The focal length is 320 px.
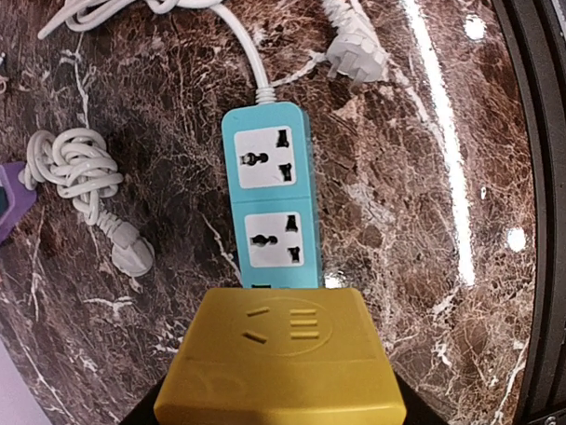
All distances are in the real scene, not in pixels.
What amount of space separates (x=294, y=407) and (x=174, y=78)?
0.221 meters

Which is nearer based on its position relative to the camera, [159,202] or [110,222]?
[110,222]

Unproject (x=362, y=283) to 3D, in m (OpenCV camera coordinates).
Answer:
(0.057, 0.050, 0.219)

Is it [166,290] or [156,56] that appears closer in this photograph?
[156,56]

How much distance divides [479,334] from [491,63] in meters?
0.201

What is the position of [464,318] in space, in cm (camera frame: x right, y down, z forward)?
(14.1, 8.1, 21.0)

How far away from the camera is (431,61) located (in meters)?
0.177

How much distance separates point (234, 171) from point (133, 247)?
0.315 feet

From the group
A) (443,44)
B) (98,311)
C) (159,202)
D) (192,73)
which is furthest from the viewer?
(98,311)

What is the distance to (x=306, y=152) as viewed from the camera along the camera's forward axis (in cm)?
17.7

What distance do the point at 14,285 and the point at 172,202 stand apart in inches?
11.57

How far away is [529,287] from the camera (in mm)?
194

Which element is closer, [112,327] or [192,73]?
[192,73]

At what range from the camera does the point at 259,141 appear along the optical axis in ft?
0.591

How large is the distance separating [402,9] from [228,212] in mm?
186

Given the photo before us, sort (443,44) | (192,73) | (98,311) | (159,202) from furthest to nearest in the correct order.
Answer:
(98,311) > (159,202) > (192,73) > (443,44)

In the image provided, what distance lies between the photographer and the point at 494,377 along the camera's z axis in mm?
215

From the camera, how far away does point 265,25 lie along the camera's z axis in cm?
19.1

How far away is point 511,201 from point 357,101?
0.130 meters

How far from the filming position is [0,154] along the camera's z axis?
0.264m

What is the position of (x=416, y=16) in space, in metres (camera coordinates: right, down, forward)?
(0.089, -0.129, 0.172)

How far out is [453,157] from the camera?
188 mm

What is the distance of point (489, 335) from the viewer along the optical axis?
20.9cm
